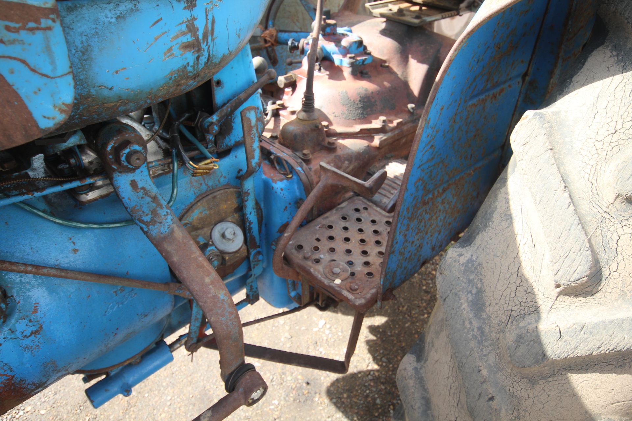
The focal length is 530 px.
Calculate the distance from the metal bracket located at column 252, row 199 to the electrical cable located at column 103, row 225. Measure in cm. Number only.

29.4

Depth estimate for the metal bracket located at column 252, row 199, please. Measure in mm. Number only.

1021

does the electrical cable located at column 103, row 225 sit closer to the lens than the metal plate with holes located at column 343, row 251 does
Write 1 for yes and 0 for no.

1

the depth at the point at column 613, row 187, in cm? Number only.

67.7

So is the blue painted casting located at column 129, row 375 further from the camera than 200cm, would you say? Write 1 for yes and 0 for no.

0

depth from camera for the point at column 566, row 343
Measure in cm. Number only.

67.8

